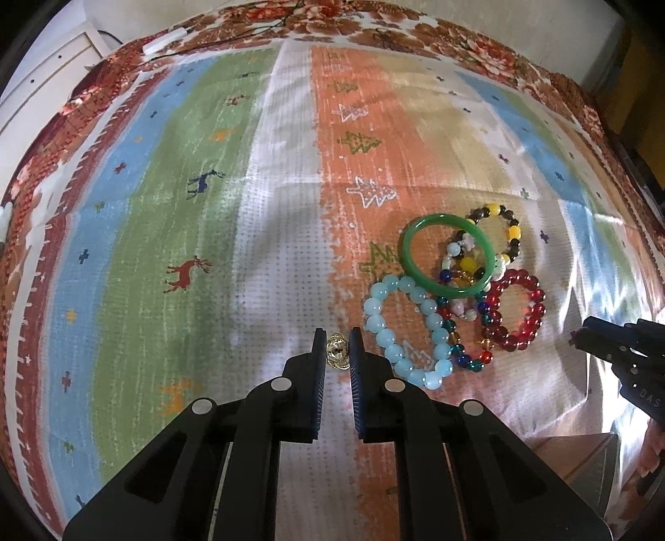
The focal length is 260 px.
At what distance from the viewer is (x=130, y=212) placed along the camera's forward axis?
16.9cm

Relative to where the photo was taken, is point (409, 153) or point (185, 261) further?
point (409, 153)

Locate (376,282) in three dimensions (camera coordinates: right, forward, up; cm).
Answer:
(2.6, 16.8, -0.5)

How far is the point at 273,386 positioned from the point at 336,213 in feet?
0.46

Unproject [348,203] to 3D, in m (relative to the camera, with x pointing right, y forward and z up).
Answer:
(0.009, 0.193, 0.055)

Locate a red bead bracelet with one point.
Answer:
(515,313)

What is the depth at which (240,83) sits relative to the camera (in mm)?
269

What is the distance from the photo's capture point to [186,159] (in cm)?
19.8

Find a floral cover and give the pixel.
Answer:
[477,37]

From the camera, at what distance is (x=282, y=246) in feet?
0.56

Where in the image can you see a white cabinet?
(50, 67)

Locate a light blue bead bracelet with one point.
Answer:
(405, 328)

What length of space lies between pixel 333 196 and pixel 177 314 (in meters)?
0.14

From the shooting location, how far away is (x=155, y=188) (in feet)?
0.60

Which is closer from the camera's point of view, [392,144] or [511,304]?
[511,304]

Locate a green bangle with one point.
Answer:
[447, 254]

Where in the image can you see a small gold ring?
[336, 352]

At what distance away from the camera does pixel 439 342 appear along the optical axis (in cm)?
15.5

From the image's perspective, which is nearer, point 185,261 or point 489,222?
point 185,261

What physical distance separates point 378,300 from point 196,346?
4.65 inches

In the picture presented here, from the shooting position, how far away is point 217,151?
20.5 centimetres

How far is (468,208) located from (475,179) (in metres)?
0.05

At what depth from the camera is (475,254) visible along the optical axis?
181mm
